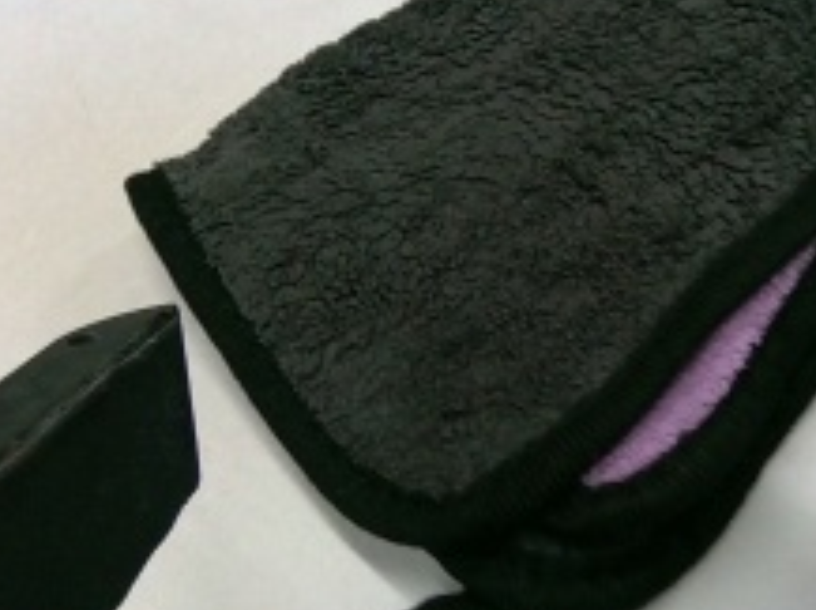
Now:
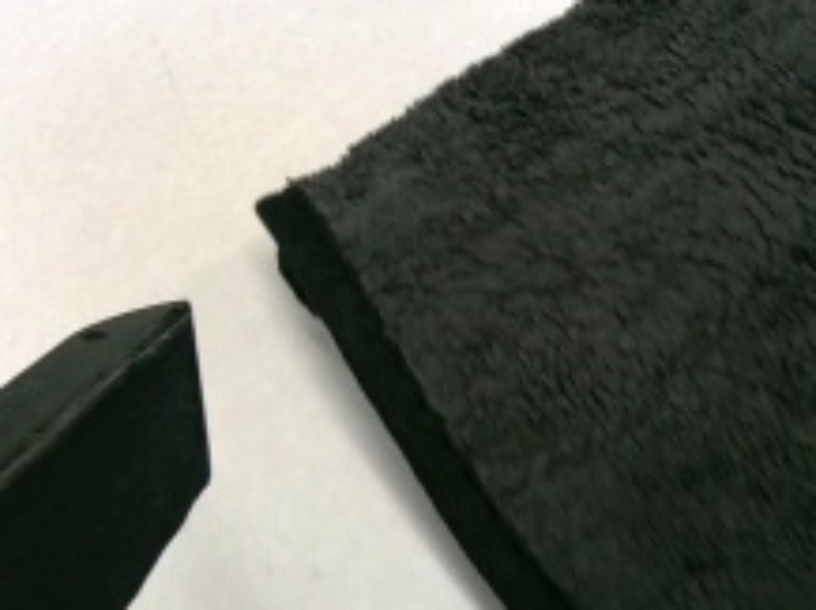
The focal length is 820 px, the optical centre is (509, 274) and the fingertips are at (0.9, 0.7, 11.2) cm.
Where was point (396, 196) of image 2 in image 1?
[233, 160]
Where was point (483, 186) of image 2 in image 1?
[302, 142]
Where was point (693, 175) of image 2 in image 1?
[479, 114]
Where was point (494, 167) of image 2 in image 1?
[314, 127]
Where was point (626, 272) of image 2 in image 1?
[409, 194]
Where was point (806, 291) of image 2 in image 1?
[559, 193]
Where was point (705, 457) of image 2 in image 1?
[465, 331]
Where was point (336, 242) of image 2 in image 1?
[176, 199]
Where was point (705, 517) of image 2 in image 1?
[460, 378]
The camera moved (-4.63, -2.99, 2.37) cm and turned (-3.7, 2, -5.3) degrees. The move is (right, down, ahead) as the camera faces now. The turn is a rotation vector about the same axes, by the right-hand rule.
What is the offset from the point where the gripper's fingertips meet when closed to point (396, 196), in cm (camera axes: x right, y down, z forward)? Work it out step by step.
Same point in image 1: (233, 160)
Lens distortion: small
Corrected for the turn = (233, 160) rotated by (3.7, -2, 5.3) degrees = (212, 77)
Parallax in x = 212 − 396 = -184 px
Pixels from centre = 212 − 509 = -297 px
Depth = (focal length × move right − pixels from centre × move ahead) / parallax = (820 × (-4.63) − (-297) × 2.37) / (-184) = (-3796.6 − (-703.89)) / (-184) = -3092.71 / (-184) = 16.8 cm
Right of the camera = (x − centre x) × depth / focal length = (396 − 509) × 16.8 / 820 = -2.3 cm
Down from the camera = (y − centre y) × depth / focal length = (196 − 274) × 16.8 / 820 = -1.6 cm
From the fingertips = (right, down, depth) − fingertips = (-2.3, -1.6, 16.8) − (0.9, 0.7, 11.2) = (-3.2, -2.3, 5.6) cm
Would the fingertips close on that exact spot? no
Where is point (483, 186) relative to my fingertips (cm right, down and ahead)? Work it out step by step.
Same point in image 1: (302, 142)
Lens distortion: small
Corrected for the turn = (302, 142) rotated by (3.7, -2, 5.3) degrees = (284, 65)
Parallax in x = 284 − 483 = -199 px
Pixels from centre = 284 − 509 = -225 px
Depth = (focal length × move right − pixels from centre × move ahead) / parallax = (820 × (-4.63) − (-225) × 2.37) / (-199) = (-3796.6 − (-533.25)) / (-199) = -3263.35 / (-199) = 16.4 cm
Right of the camera = (x − centre x) × depth / focal length = (483 − 509) × 16.4 / 820 = -0.5 cm
Down from the camera = (y − centre y) × depth / focal length = (186 − 274) × 16.4 / 820 = -1.8 cm
From the fingertips = (right, down, depth) − fingertips = (-0.5, -1.8, 16.4) − (0.9, 0.7, 11.2) = (-1.4, -2.5, 5.2) cm
Would the fingertips close on that exact spot? no
